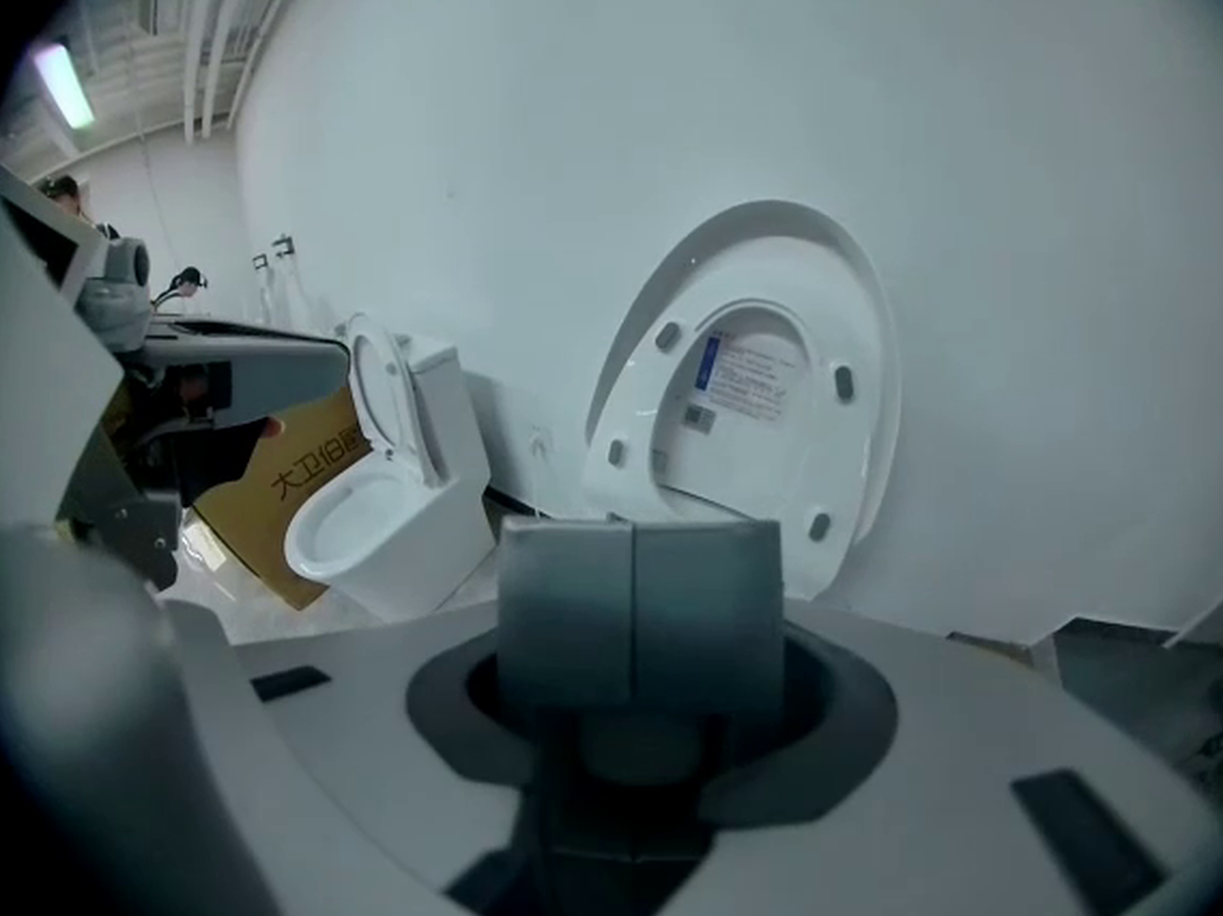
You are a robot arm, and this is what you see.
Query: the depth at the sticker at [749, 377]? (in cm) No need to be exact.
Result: 44 cm
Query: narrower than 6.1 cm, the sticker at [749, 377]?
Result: No
